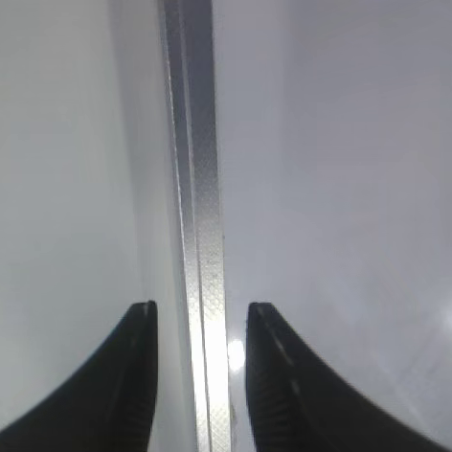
### L/R offset to the grey frame strip near column 189, row 34 from the tips?
left: 0.4 cm

### For the grey frame strip near column 189, row 34, give the up-or-down offset from the gripper's boresight in the wrist image.
Options: up: 7.2 cm | down: 7.2 cm
up: 7.2 cm

### How far forward of the tool tip is the grey frame strip near column 189, row 34, along the tool axis?
Options: 11.5 cm | 6.3 cm | 3.5 cm
6.3 cm

